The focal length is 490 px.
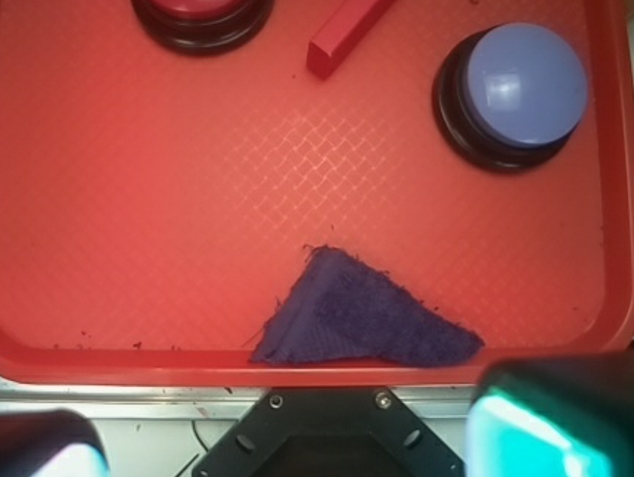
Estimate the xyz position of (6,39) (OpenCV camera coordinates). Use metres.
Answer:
(-0.196, -0.127, 0.293)

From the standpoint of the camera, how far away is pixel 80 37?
0.296m

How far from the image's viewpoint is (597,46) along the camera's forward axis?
31.4 cm

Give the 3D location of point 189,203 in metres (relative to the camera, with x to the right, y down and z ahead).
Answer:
(-0.076, -0.022, 0.290)

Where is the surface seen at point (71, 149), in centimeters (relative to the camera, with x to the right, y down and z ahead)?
(-14.9, -5.4, 28.8)

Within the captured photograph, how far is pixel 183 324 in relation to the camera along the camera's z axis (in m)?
0.282

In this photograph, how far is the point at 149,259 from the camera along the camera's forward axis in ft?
0.933

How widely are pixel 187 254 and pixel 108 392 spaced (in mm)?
94

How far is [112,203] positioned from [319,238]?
0.412ft

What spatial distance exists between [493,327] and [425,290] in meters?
0.047

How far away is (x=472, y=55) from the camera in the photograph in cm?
27.6

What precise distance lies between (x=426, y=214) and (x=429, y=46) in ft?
0.348

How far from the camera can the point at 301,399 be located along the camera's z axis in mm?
268

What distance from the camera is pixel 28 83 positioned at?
0.291m

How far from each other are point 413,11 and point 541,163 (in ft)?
0.406

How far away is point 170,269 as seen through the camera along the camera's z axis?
28.5 centimetres

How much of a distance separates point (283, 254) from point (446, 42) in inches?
6.61

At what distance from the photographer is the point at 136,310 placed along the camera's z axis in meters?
0.280
